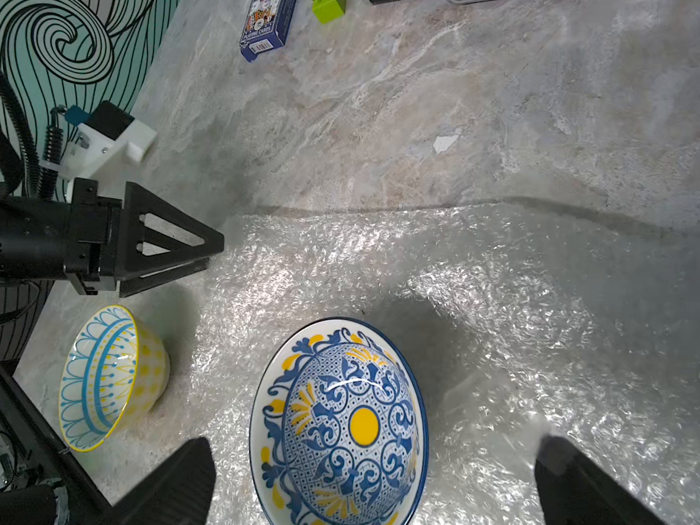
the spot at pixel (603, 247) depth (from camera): 20.8 cm
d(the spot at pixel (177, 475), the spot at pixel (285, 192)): 29.2 cm
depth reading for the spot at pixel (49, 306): 53.1 cm
